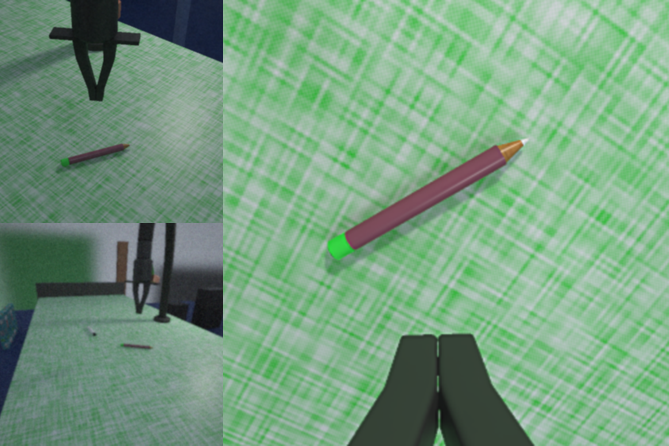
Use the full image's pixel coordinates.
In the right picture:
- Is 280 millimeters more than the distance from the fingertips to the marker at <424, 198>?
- yes
